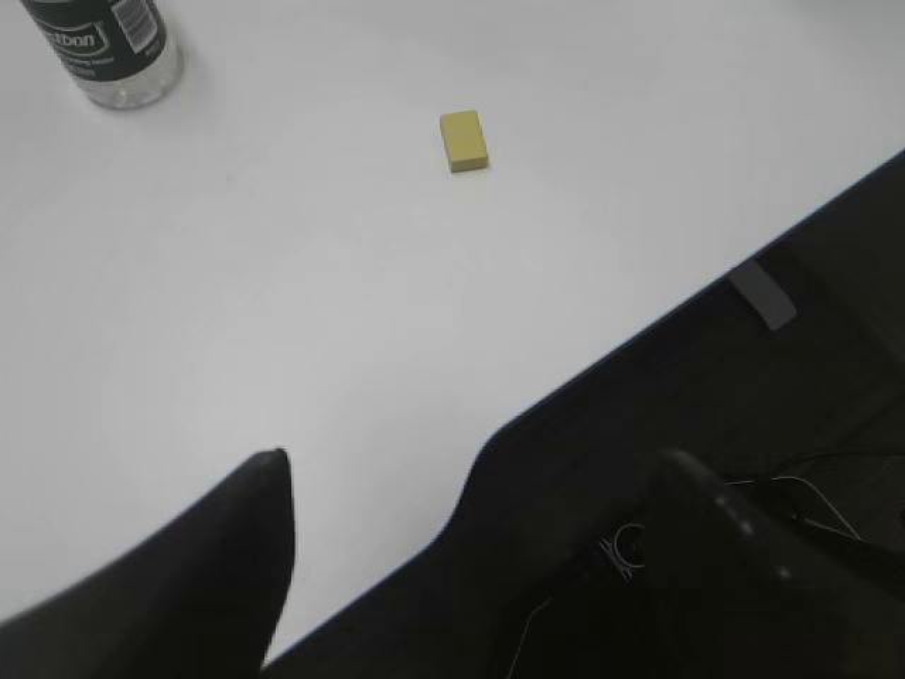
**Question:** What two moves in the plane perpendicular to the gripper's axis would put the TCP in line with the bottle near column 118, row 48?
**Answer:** 175mm to the left, then 74mm up

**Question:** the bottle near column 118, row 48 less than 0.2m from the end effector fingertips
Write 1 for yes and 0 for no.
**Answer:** 0

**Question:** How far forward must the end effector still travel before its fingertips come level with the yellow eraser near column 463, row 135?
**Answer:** 289mm

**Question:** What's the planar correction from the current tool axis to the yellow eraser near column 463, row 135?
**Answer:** 1mm to the right, then 31mm up

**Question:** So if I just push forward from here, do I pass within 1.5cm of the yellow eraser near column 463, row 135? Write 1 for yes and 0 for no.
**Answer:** 0

